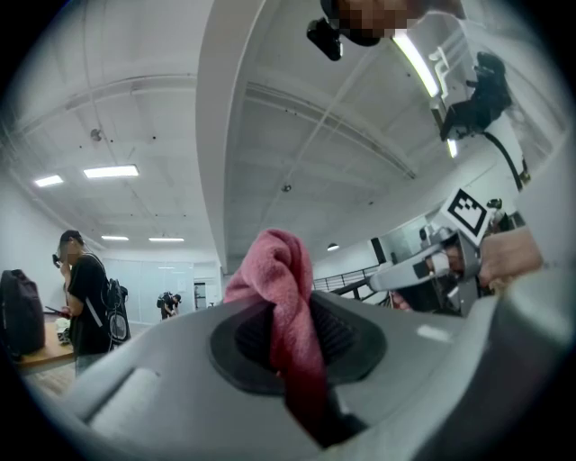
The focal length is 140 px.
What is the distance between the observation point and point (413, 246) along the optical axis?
4.80m

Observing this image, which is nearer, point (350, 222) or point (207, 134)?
point (207, 134)

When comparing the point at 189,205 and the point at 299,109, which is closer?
the point at 299,109

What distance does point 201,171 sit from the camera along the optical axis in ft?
3.22

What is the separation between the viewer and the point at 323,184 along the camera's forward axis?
376.1 centimetres

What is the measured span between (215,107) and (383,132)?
9.976 ft

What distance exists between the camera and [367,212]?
5387 millimetres

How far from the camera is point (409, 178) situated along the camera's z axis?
3.78m

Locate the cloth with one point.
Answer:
(283, 298)

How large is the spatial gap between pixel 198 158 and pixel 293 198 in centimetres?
343.5

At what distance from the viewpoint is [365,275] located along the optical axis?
563.4 cm

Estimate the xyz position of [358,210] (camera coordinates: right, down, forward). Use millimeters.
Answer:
(3202, -545, 5733)

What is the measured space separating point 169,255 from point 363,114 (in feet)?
22.93

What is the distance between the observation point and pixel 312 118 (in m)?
1.82

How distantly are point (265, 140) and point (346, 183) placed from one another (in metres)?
2.72

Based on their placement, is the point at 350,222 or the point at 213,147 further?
the point at 350,222

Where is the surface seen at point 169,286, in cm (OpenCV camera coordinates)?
(-418.4, 228.1, 354.9)

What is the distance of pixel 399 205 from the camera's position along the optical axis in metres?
4.25
